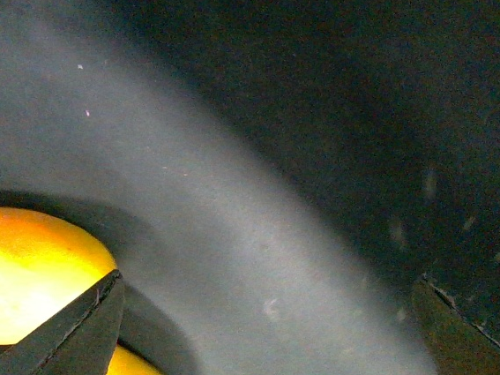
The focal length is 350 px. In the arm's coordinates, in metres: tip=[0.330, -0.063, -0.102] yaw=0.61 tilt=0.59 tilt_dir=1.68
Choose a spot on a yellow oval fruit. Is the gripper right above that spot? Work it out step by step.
Yellow oval fruit: pixel (26, 261)
Going straight down, the gripper lands at: (198, 243)
Offset right in the image ≈ -0.076 m
Offset up in the image ≈ -0.001 m
Image right, in the arm's axes = (cos(yaw), sin(yaw)) = (cos(0.61), sin(0.61)) = (0.820, 0.573)
Image up, in the arm's axes = (-sin(yaw), cos(yaw)) = (-0.573, 0.820)
Move = offset right * image right + offset up * image up = -0.076 * (0.820, 0.573) + (-0.001) * (-0.573, 0.820) = (-0.062, -0.044) m
Goal = tip + move = (0.330, -0.063) + (-0.062, -0.044) = (0.268, -0.107) m
Distance to move = sqrt((-0.062)^2 + (-0.044)^2) = 0.076 m
Lined up (within 0.02 m)? 0.076 >= 0.02, so no
